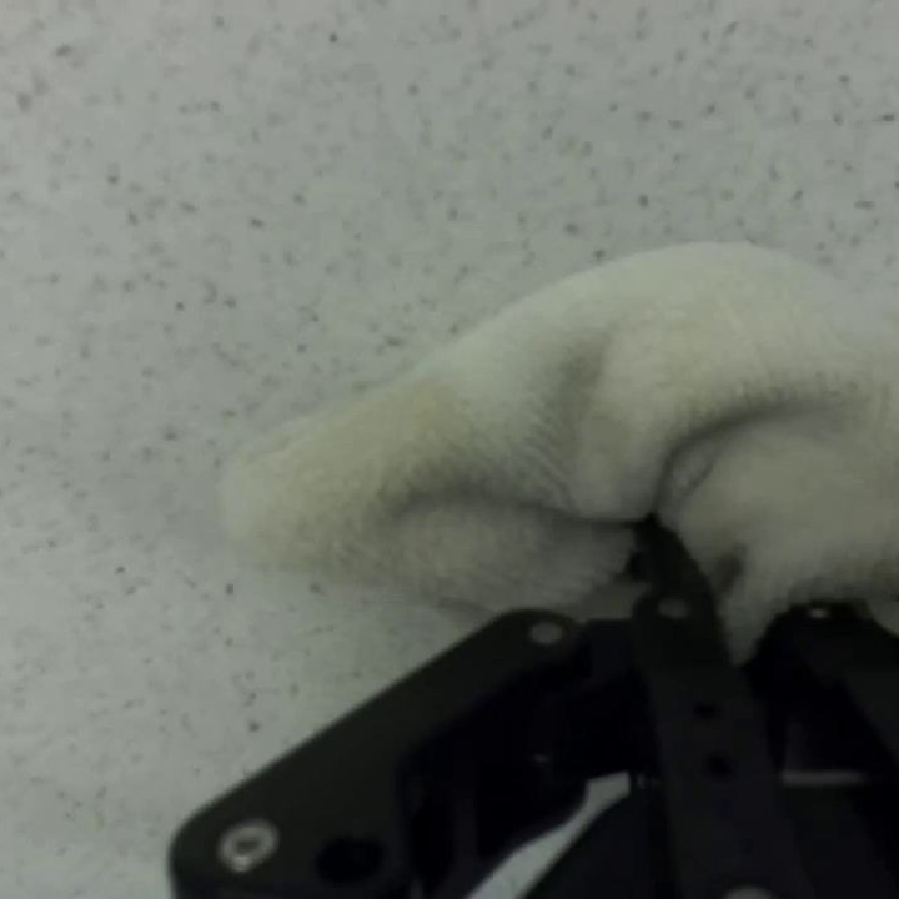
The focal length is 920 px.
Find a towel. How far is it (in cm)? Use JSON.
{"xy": [714, 361], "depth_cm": 13.6}
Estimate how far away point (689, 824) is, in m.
0.079
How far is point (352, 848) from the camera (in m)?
0.087
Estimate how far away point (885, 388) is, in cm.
13.3
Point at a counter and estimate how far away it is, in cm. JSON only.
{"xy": [28, 314], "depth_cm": 14.9}
